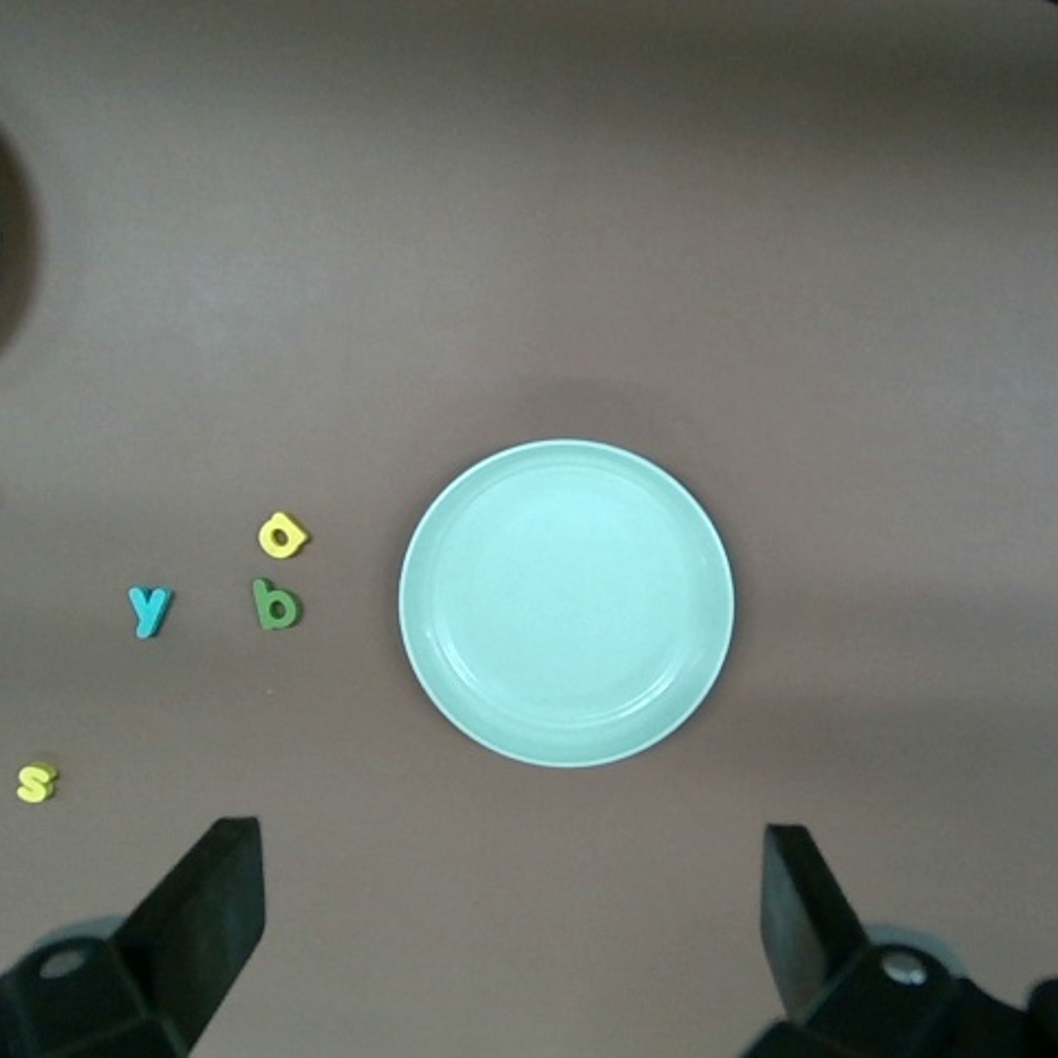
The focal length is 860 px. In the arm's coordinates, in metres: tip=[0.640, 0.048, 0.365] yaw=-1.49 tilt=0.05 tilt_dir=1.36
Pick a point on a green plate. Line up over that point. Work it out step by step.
Green plate: at (569, 605)
Where the gripper would land: (581, 570)
Error right in the image: about -0.008 m
Error up in the image: about -0.022 m
Image right, in the arm's axes = (cos(yaw), sin(yaw)) = (cos(-1.49), sin(-1.49)) = (0.081, -0.997)
Image up, in the arm's axes = (-sin(yaw), cos(yaw)) = (0.997, 0.081)
Move = error right * image right + error up * image up = -0.008 * (0.081, -0.997) + (-0.022) * (0.997, 0.081) = (-0.023, 0.006) m
Target = tip + move = (0.640, 0.048) + (-0.023, 0.006) = (0.617, 0.054) m
Distance to move = sqrt((-0.023)^2 + 0.006^2) = 0.024 m
Already lined up (within 0.02 m)? 0.024 >= 0.02, so no
